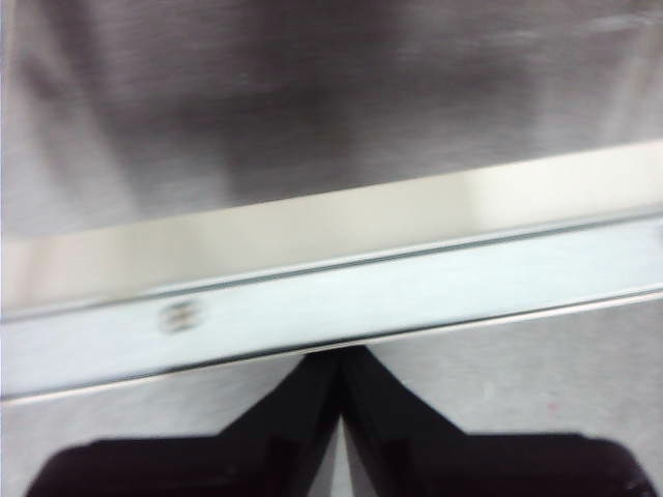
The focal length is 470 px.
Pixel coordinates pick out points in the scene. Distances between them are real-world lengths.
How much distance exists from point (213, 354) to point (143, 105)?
5.26 inches

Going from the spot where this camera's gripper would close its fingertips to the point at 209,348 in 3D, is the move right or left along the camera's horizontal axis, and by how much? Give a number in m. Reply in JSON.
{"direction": "left", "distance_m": 0.042}

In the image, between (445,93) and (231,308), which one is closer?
(231,308)

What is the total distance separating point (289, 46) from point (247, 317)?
13.4 cm

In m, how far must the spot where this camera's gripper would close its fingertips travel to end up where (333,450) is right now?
0.02

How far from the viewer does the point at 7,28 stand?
0.696ft

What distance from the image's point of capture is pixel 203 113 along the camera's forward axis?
8.68 inches

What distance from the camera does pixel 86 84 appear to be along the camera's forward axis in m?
0.22

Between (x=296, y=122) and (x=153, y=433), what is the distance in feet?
0.57

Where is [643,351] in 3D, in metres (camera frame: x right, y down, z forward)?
(0.158, 0.053, 0.246)

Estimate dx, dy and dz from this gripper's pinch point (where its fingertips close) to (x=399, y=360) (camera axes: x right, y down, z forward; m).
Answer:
(0.030, 0.028, 0.120)

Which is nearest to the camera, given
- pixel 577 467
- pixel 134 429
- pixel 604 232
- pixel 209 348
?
pixel 577 467

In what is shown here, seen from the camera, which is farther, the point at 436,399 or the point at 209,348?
the point at 436,399

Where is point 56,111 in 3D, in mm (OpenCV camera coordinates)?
(-131, -64, 219)

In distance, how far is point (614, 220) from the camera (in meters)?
0.17

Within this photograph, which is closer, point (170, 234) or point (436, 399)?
point (170, 234)

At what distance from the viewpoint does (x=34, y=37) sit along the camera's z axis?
0.700 feet

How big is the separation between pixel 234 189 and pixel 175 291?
0.08 metres

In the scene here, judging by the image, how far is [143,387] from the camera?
0.24 m

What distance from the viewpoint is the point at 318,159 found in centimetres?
22.5

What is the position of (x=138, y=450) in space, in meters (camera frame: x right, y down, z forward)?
(-0.024, 0.024, 0.057)

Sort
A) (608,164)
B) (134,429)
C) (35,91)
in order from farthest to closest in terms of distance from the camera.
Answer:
(134,429)
(35,91)
(608,164)

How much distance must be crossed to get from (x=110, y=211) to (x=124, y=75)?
0.06m

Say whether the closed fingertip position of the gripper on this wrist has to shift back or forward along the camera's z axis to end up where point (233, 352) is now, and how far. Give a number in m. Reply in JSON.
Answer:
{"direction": "forward", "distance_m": 0.023}

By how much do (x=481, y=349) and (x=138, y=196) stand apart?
187 mm

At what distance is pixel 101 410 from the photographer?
0.24 meters

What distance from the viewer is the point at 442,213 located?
0.562 ft
